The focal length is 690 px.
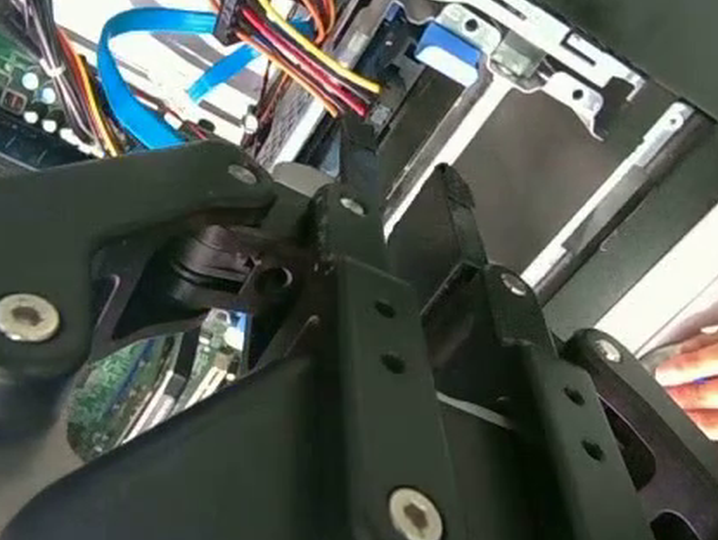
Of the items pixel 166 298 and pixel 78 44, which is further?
pixel 78 44

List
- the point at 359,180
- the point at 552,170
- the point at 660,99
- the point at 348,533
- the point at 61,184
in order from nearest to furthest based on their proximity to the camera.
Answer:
the point at 348,533 → the point at 61,184 → the point at 359,180 → the point at 660,99 → the point at 552,170

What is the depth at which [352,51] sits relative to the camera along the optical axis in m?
0.19

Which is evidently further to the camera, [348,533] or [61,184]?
[61,184]

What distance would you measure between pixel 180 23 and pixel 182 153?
10.8 centimetres

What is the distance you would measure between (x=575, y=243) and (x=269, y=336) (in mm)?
117

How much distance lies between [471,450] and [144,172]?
0.06 meters

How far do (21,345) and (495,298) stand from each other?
7.9 centimetres

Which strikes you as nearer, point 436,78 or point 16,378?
point 16,378

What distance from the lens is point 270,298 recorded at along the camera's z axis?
0.379 feet

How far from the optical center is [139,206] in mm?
92

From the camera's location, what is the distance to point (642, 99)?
17.5 centimetres

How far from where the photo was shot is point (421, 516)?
0.07 metres

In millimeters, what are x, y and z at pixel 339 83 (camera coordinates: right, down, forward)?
(-5, -50, 182)

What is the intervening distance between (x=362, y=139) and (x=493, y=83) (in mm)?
54

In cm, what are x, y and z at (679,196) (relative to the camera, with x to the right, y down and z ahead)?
(8.7, -2.0, 18.6)

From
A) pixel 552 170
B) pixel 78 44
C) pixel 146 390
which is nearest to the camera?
pixel 552 170

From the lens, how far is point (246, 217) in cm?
10.9

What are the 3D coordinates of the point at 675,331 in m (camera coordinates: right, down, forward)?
(0.207, 0.040, 0.455)

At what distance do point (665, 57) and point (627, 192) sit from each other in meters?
0.04

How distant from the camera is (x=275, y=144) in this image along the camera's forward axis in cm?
22.8

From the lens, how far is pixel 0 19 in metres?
0.24

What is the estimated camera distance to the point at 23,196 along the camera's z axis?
0.273 feet
